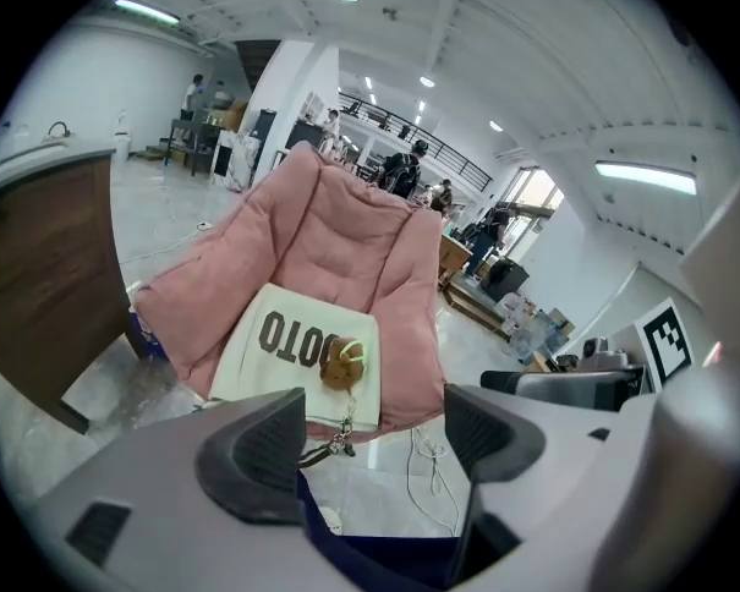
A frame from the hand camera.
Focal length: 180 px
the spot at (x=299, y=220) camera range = 0.570 meters
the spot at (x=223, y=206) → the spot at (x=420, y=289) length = 2.392 meters
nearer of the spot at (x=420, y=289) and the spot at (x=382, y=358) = The spot at (x=382, y=358)
